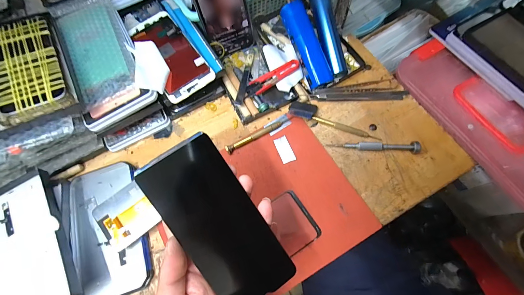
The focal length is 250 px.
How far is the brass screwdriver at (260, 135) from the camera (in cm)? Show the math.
Edges: (226, 151), (289, 117)
True size across the view ≈ 10.5 cm
Size in the image = √((289 − 226)² + (151 − 117)²) = 72 px
Depth = focal length × true size ÷ size in the image = 250 × 10.5 ÷ 72 = 36.5 cm
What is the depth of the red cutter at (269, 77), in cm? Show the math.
Edges: (246, 93), (299, 63)
True size across the view ≈ 9.6 cm
Size in the image = √((299 − 246)² + (93 − 63)²) = 61 px
Depth = focal length × true size ÷ size in the image = 250 × 9.6 ÷ 61 = 39.3 cm
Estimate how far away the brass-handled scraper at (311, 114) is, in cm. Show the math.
Edges: (288, 110), (380, 139)
True size across the view ≈ 14.4 cm
Size in the image = √((380 − 288)² + (139 − 110)²) = 96 px
Depth = focal length × true size ÷ size in the image = 250 × 14.4 ÷ 96 = 37.5 cm
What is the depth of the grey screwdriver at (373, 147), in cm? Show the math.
Edges: (326, 146), (421, 146)
True size across the view ≈ 13.4 cm
Size in the image = 421 − 326 = 95 px
Depth = focal length × true size ÷ size in the image = 250 × 13.4 ÷ 95 = 35.3 cm
